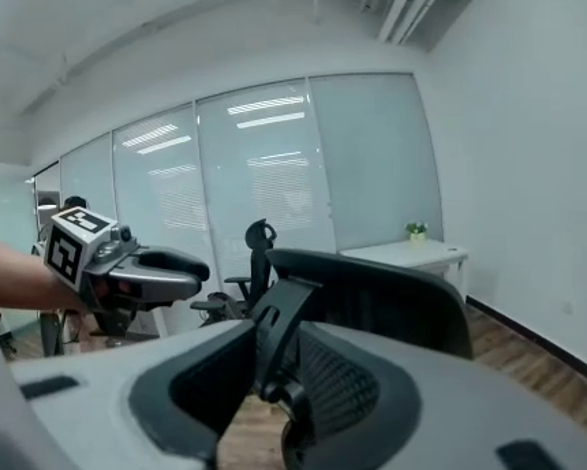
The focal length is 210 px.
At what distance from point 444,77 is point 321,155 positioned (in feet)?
4.660

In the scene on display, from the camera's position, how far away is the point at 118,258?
0.198m

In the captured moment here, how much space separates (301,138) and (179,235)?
4.568ft

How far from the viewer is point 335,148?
1629 millimetres

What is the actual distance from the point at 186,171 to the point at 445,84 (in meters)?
2.518

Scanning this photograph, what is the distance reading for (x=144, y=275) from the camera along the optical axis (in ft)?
0.602

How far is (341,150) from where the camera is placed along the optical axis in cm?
163.1

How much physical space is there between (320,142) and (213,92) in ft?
3.530

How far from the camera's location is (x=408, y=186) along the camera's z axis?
1665mm

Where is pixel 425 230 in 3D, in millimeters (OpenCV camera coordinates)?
(1090, -29, 1555)

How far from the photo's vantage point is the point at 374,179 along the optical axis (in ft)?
5.461

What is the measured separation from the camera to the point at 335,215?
1.722 metres

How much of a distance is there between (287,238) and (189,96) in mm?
1608

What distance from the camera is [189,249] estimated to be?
176.3 centimetres

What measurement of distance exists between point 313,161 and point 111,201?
208.4 centimetres

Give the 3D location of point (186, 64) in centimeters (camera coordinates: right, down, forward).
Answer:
(-102.4, -163.8, 147.0)

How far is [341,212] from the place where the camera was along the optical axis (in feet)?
5.631

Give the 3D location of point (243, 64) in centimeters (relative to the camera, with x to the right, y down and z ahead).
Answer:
(-43.9, -154.0, 149.1)
